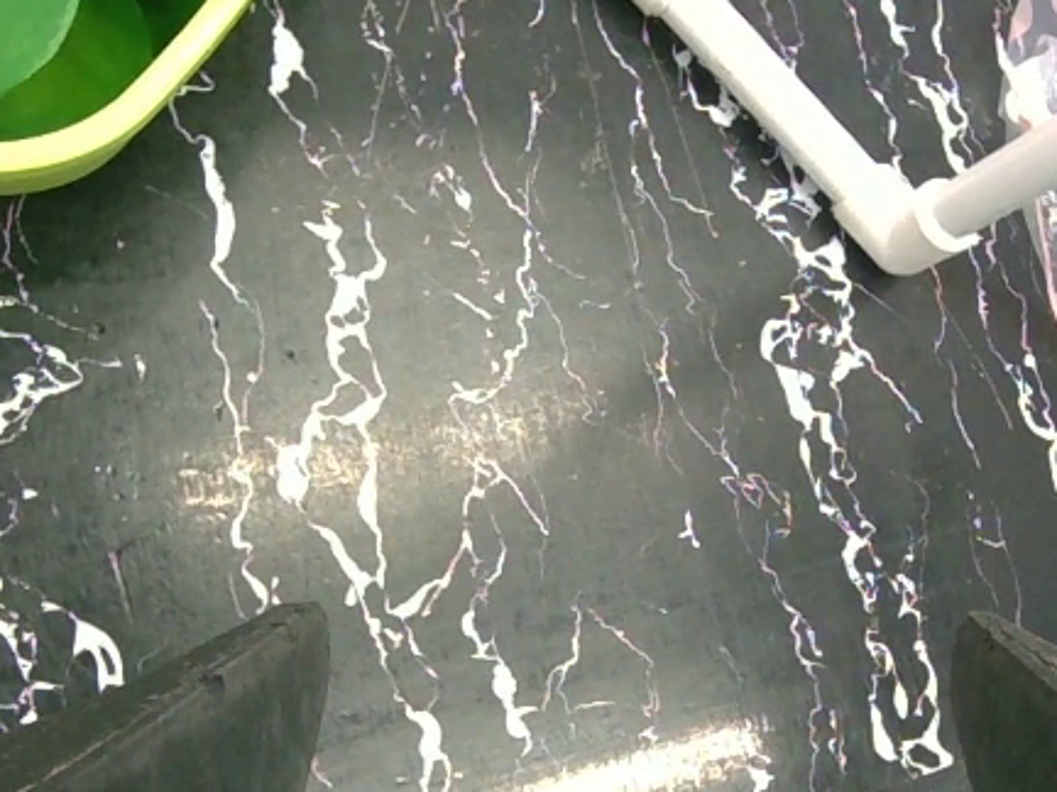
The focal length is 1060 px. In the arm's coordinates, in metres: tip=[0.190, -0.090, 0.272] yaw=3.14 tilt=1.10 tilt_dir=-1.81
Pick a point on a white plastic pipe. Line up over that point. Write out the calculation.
White plastic pipe: at (1033, 162)
Going straight down, the gripper lands at: (344, 659)
Error right in the image: about 0.242 m
Error up in the image: about 0.196 m
Image right, in the arm's axes = (cos(yaw), sin(yaw)) = (cos(3.14), sin(3.14)) = (-1.000, 0.002)
Image up, in the arm's axes = (-sin(yaw), cos(yaw)) = (-0.002, -1.000)
Move = error right * image right + error up * image up = 0.242 * (-1.000, 0.002) + 0.196 * (-0.002, -1.000) = (-0.242, -0.196) m
New position = tip + move = (0.190, -0.090) + (-0.242, -0.196) = (-0.052, -0.286) m
Length of the move = sqrt((-0.242)^2 + (-0.196)^2) = 0.311 m
Lined up already (within 0.02 m)? 0.311 >= 0.02, so no
